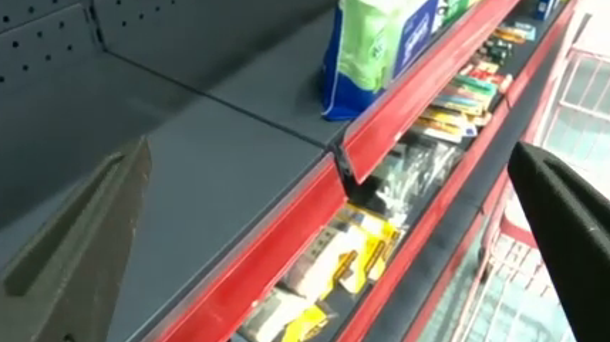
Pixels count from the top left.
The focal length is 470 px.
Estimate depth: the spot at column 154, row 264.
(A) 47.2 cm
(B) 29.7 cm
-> B
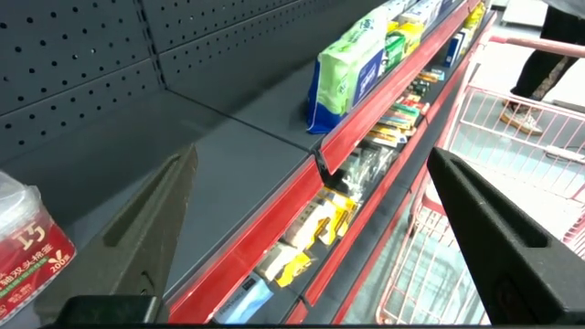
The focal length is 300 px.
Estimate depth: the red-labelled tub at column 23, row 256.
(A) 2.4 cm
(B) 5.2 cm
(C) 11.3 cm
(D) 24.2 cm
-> D
